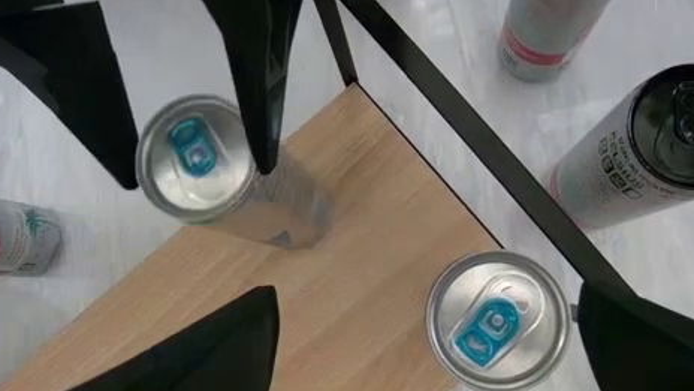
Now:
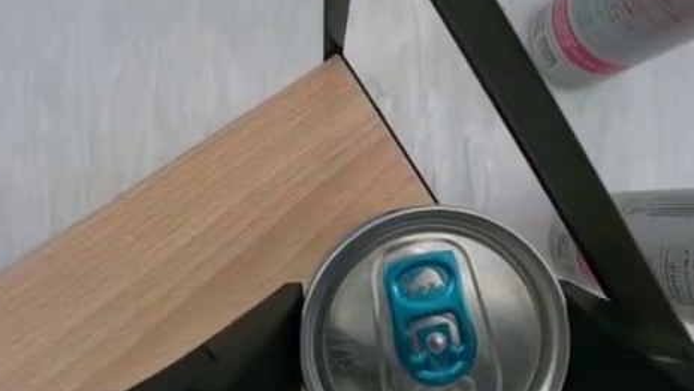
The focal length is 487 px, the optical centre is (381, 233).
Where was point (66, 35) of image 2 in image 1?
hidden
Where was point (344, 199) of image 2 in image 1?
[367, 174]
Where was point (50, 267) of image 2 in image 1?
[189, 240]
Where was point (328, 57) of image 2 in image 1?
[348, 84]
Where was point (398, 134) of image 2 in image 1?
[411, 136]
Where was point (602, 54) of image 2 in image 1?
[542, 50]
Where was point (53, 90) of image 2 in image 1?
hidden
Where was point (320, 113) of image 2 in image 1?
[346, 121]
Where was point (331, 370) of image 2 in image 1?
moved
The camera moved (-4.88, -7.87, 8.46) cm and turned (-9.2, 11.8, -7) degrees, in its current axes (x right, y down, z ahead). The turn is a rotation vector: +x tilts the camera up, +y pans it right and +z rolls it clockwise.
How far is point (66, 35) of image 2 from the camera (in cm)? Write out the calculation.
Match in image 1: hidden, so can't triangulate
Estimated depth ≈ 25.0 cm
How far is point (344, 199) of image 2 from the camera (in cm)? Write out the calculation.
Match in image 1: (367, 174)
Lens distortion: small
Corrected for the turn = (367, 174) rotated by (9.2, -11.8, 7) degrees = (275, 82)
Shift in y = 82 - 199 = -117 px
Pixels from centre = 82 - 233 = -151 px
Depth = (focal length · move down - pixels from centre · move ahead) / shift = (487 · (-7.87) - (-151) · 8.46) / (-117) = (-3832.69 - (-1277.46)) / (-117) = -2555.23 / (-117) = 21.8 cm
